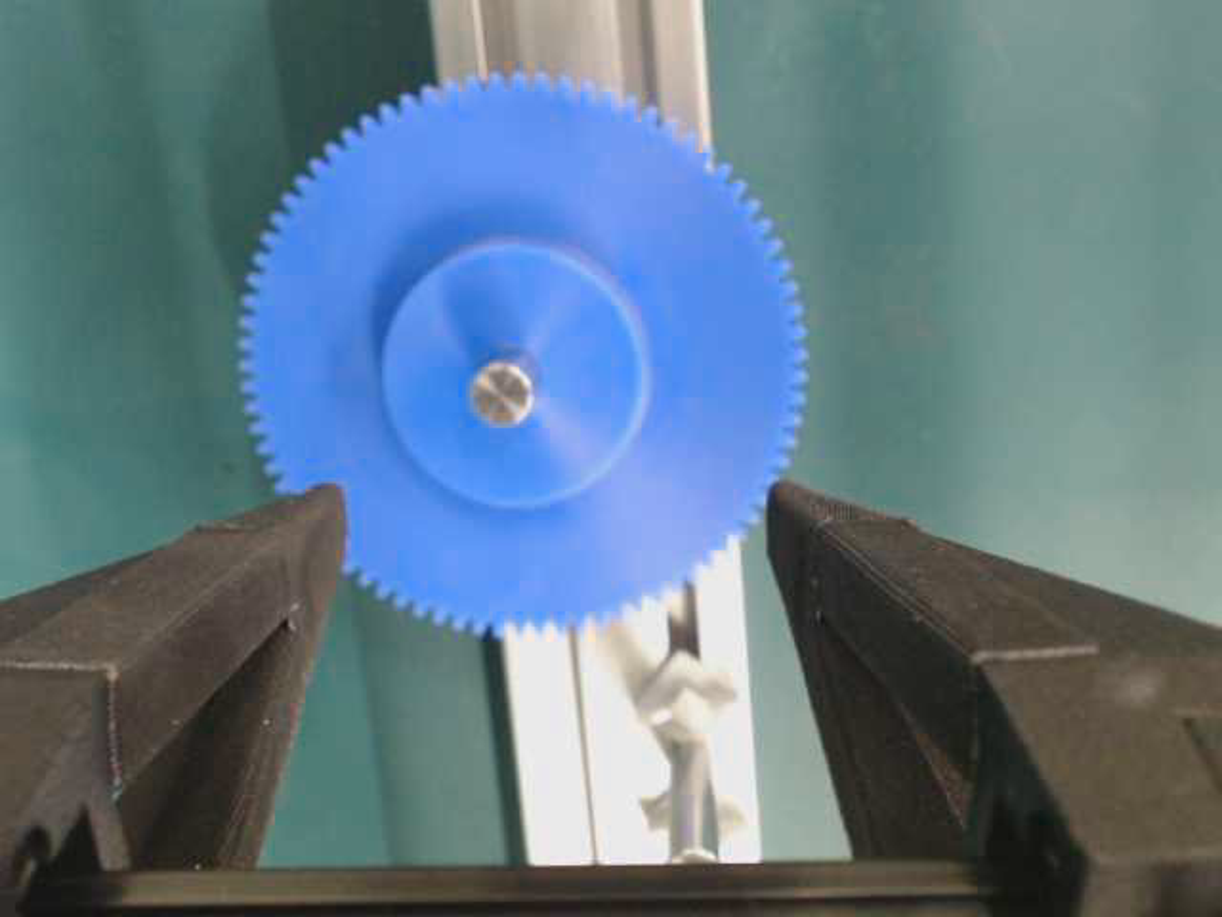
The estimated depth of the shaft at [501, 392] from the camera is 24 cm.
